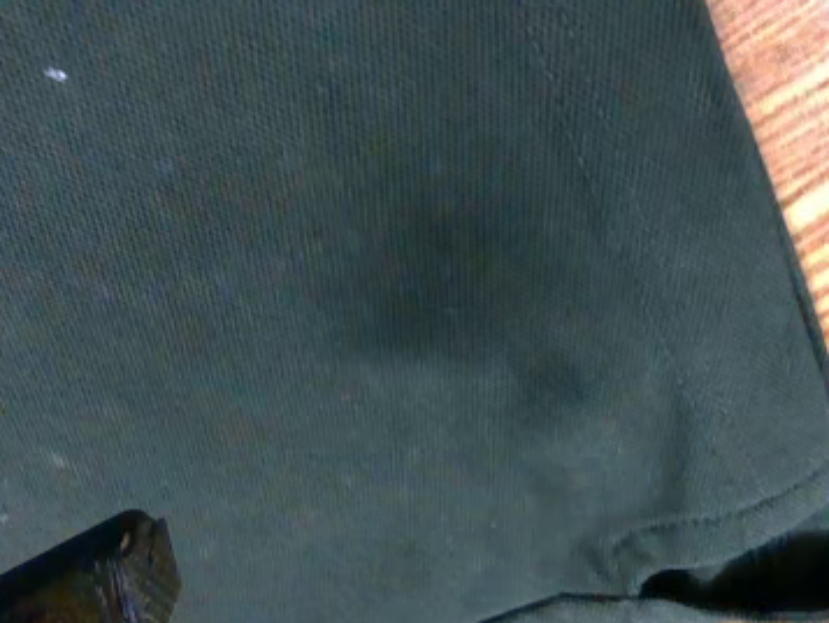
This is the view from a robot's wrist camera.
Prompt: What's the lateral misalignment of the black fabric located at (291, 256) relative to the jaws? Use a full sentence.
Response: Relative to the jaws, the side-to-side position of the black fabric located at (291, 256) is 3.4 cm to the left.

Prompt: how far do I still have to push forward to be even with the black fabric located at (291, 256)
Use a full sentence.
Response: Along the gripper's pointing direction, the black fabric located at (291, 256) lies ahead of the fingertips by 3.1 cm.

